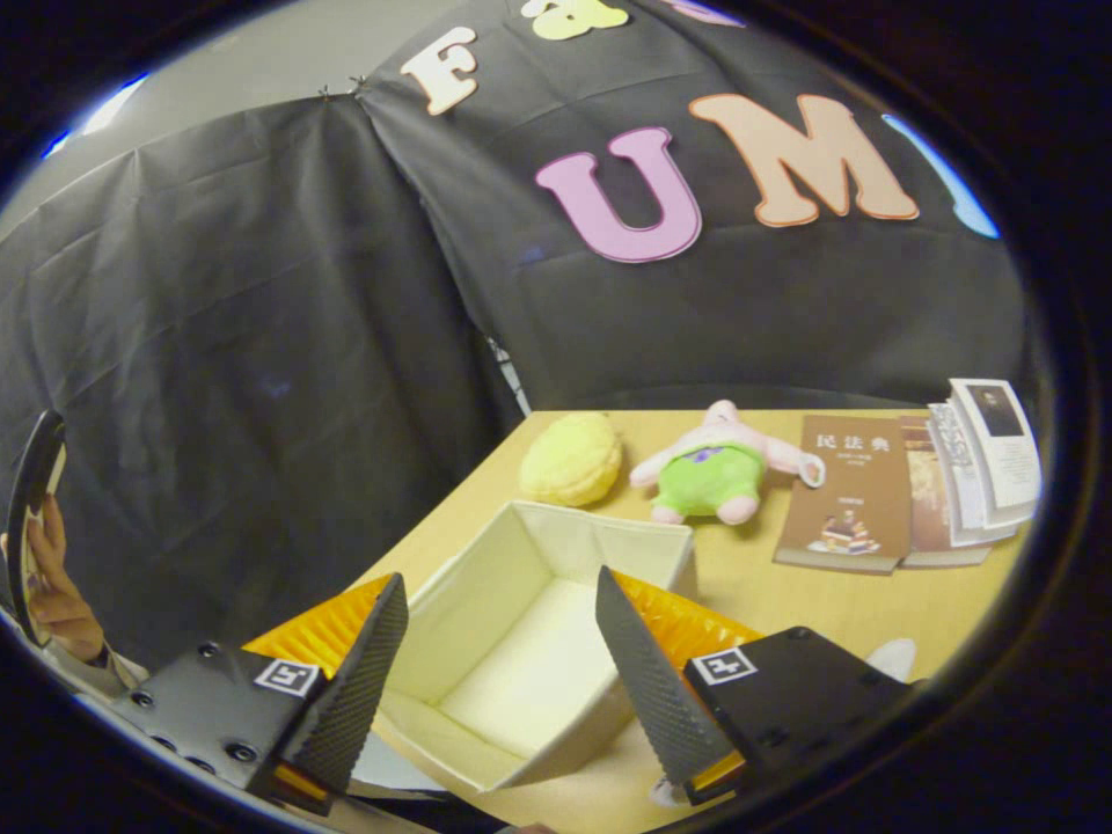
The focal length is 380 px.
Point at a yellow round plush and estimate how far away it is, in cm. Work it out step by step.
Position in the image: (571, 460)
Opposite edges: (521, 460), (624, 460)
Apparent size = 624 - 521 = 103 px
Physical size ~ 15.5 cm
Depth = focal length * physical size / apparent size = 380 * 15.5 / 103 = 57.2 cm
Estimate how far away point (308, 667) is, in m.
0.063
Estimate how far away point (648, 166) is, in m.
0.504
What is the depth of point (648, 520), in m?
0.476
